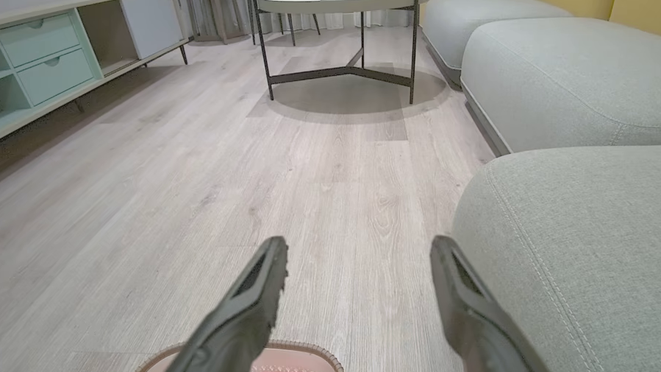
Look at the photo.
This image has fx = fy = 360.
Question: What distance is the spot at (100, 11) from the camera at, in feet? Roughly is fine. Reply in plain English.
Answer: Maybe 7 ft.

Question: Is the spot at (615, 4) further away from the camera than the spot at (499, 116)? Return a boolean.
Answer: true

Question: Which is at a greater distance from the camera, the spot at (389, 41) or the spot at (386, 247)? Reply in plain English.
Answer: The farther one is the spot at (389, 41).

